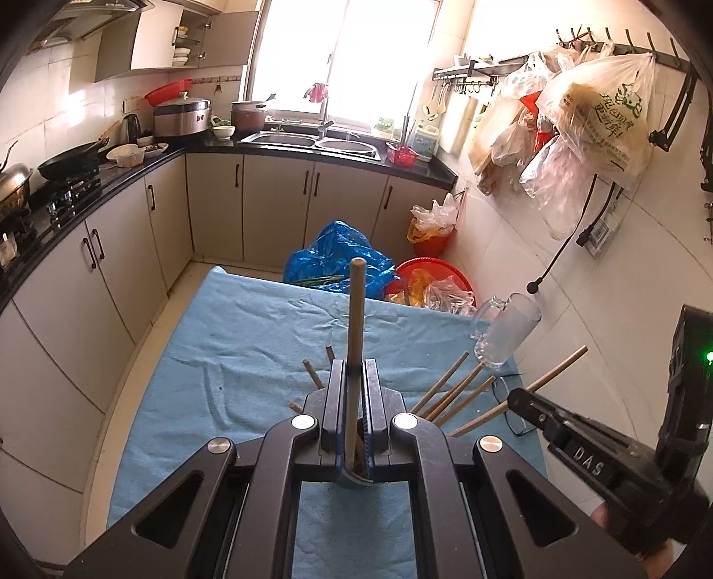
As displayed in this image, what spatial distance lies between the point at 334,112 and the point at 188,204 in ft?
3.614

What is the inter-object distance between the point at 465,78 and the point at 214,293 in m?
1.582

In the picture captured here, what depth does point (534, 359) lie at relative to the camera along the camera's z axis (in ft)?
2.024

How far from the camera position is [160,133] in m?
0.980

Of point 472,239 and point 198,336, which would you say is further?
point 472,239

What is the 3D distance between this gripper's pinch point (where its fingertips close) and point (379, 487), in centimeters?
29.4

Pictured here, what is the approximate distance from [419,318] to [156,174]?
49.23 inches

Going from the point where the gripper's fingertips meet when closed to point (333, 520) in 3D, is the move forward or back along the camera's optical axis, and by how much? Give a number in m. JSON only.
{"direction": "forward", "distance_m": 0.134}

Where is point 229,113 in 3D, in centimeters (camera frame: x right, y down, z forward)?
(-83.0, -122.2, 138.2)

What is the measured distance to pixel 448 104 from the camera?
1.280m

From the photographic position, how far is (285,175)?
1.246m

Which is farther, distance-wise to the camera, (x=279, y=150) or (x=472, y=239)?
(x=279, y=150)

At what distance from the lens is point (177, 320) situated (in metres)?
1.246

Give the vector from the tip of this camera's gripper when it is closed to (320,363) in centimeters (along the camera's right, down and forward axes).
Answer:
(-5.7, 7.7, 31.6)

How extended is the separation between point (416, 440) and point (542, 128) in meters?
0.783

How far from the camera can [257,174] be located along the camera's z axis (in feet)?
4.046

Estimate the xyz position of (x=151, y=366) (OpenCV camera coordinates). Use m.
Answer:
(-0.967, 0.332, 1.010)

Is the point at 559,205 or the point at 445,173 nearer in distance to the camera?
the point at 559,205

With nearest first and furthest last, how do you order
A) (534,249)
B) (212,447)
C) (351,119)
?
1. (212,447)
2. (534,249)
3. (351,119)

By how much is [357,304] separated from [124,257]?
120.8 cm

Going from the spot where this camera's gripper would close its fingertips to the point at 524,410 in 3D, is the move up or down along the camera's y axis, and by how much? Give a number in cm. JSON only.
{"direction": "down", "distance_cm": 4.6}

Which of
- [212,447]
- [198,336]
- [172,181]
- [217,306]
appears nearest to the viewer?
[212,447]

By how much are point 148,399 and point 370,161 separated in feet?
4.218

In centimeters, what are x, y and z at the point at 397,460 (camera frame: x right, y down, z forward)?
(1.3, 4.8, 6.9)

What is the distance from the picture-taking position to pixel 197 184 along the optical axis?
1237mm

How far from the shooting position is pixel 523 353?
663 millimetres

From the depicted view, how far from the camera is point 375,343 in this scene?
507 millimetres
